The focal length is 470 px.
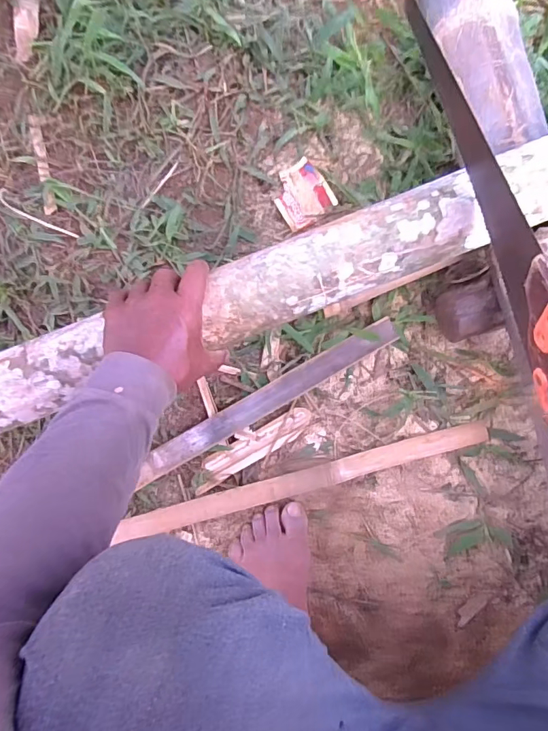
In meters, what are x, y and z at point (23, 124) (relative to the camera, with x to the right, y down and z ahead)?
(-0.378, -0.363, 0.765)

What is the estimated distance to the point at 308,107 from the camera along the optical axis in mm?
696

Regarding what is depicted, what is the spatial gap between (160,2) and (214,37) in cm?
11.7

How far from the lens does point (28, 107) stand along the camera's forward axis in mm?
772

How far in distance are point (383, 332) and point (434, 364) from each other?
0.084 metres

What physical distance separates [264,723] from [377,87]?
2.530 ft

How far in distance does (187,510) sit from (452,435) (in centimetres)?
35.8

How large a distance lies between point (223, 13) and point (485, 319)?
1.932 ft

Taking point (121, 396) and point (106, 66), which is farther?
point (106, 66)

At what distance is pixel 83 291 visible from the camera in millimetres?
691

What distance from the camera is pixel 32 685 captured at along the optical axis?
21.4cm

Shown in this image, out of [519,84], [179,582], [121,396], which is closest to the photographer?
[179,582]

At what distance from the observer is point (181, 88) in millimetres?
739

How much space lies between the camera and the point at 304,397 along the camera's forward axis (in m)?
0.646

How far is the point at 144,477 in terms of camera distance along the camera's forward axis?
62.4cm

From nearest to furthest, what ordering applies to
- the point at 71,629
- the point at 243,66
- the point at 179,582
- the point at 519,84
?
the point at 71,629
the point at 179,582
the point at 519,84
the point at 243,66

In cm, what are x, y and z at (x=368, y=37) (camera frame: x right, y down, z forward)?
(14.2, -48.7, 72.9)

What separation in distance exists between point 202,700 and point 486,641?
506 mm

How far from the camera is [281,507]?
610 mm

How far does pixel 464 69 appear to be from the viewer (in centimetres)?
54.5

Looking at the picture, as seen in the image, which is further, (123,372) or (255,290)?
(255,290)

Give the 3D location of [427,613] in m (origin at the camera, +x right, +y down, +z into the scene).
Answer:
(0.197, 0.318, 0.569)

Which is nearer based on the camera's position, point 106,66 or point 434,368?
point 434,368
